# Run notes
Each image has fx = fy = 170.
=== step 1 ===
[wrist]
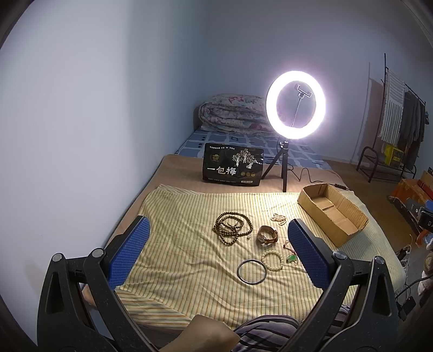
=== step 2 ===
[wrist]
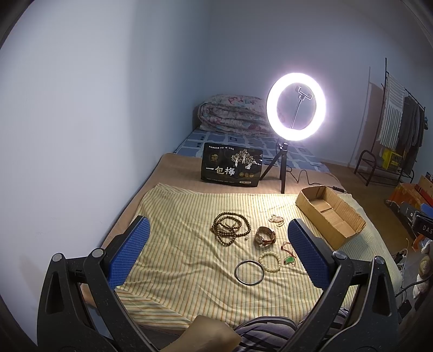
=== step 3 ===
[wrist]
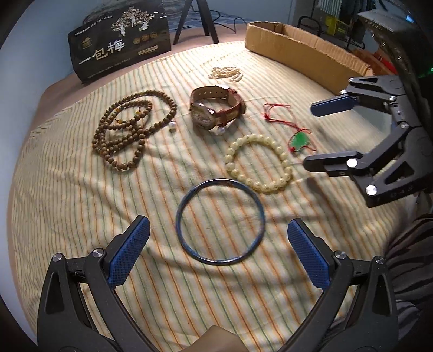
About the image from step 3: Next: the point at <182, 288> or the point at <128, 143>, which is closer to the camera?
The point at <182, 288>.
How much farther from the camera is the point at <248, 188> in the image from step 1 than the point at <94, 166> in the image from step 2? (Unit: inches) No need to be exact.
13 inches.
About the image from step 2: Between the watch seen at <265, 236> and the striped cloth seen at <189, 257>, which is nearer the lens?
The striped cloth.
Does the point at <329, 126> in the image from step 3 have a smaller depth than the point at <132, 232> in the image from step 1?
Nope.
